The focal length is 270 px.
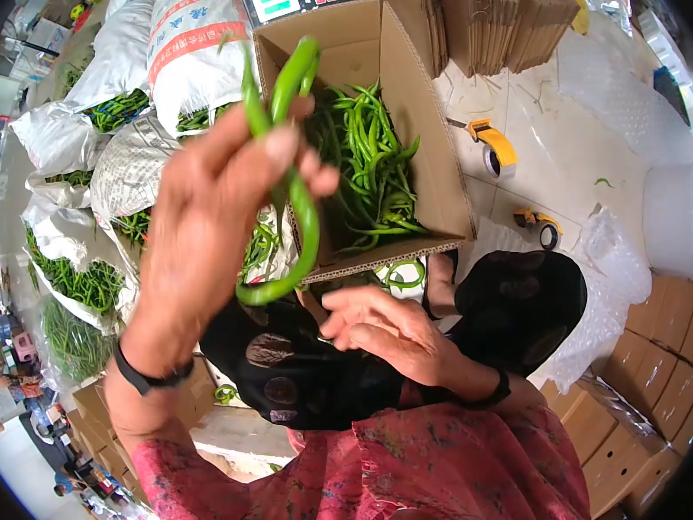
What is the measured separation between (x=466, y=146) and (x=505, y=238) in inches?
10.45

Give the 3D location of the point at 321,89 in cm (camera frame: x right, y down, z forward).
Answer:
(-5.2, -36.4, 48.5)

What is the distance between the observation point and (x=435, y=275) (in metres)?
0.607

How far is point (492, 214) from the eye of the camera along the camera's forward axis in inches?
24.55

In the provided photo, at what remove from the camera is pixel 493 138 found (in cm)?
53.8

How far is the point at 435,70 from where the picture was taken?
1.821 ft

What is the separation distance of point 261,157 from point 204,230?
0.145 ft

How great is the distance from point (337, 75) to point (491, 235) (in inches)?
20.20

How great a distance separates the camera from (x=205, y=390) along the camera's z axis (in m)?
0.761

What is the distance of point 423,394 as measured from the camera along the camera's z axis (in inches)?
12.96

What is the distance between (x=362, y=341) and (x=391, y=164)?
12.90 inches

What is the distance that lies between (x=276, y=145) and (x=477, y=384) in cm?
27.4

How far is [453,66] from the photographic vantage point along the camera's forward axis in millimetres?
585

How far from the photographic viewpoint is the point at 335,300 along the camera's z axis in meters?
0.240

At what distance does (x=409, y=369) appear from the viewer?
0.203m

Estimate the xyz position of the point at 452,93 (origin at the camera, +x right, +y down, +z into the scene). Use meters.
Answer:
(0.304, -0.463, 0.600)

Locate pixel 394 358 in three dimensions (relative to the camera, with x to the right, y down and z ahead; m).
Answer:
(0.039, 0.080, 0.204)
